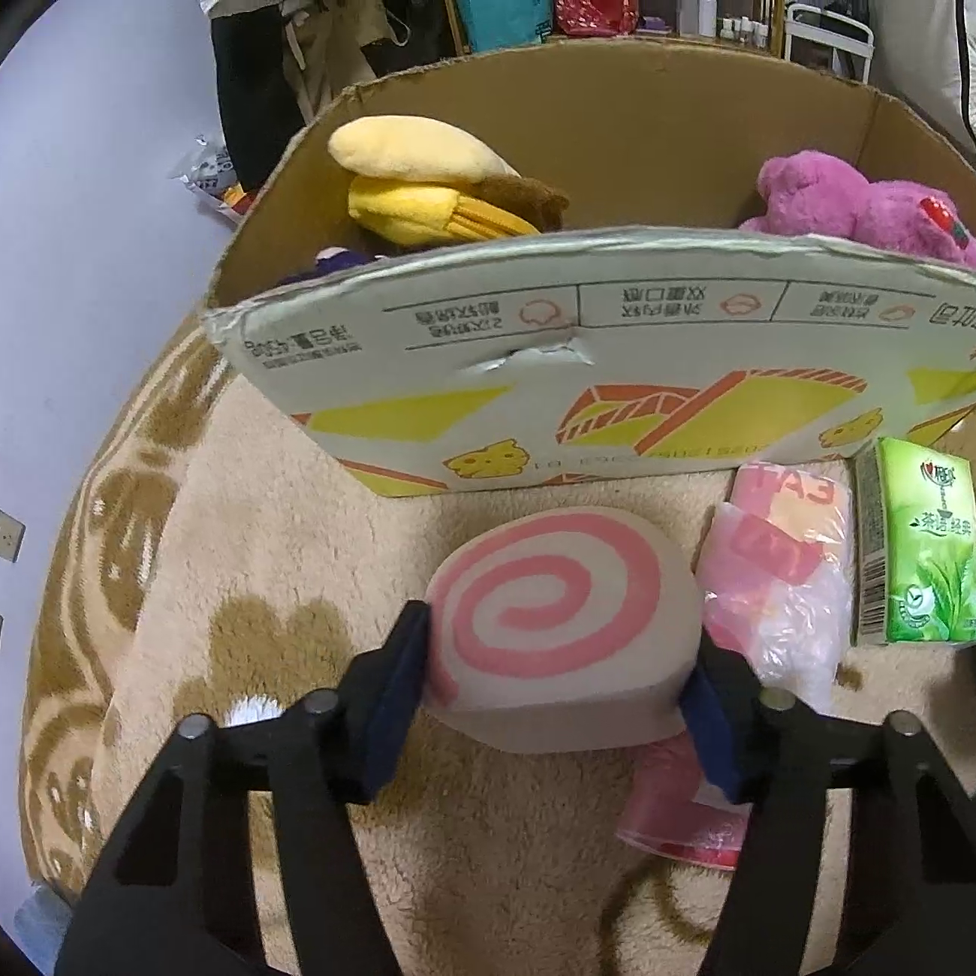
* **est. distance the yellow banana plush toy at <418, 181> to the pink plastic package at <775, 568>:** 165 millimeters
